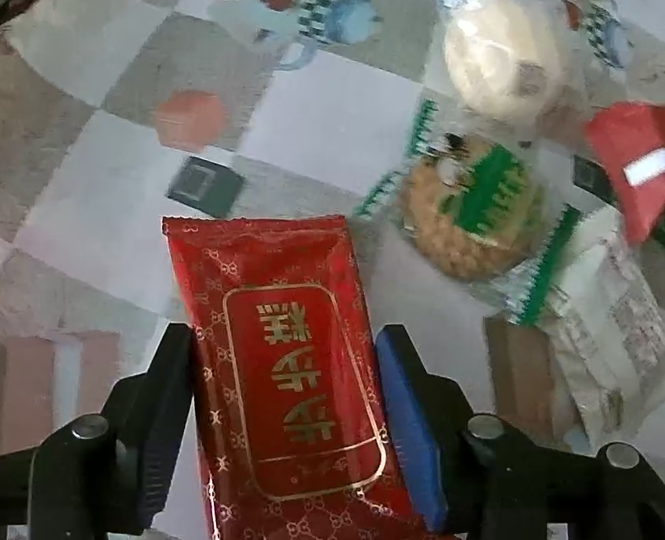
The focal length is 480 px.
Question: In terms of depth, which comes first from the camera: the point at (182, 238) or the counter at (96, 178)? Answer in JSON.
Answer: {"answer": "point at (182, 238)"}

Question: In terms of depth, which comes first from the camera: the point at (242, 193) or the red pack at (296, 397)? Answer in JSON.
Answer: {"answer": "red pack at (296, 397)"}

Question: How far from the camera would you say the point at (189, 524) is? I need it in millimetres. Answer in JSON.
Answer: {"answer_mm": 130}

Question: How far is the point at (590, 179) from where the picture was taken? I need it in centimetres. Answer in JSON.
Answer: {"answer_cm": 20.3}

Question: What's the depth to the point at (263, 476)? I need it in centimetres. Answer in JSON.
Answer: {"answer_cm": 10.2}

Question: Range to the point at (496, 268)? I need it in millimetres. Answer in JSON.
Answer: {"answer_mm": 160}

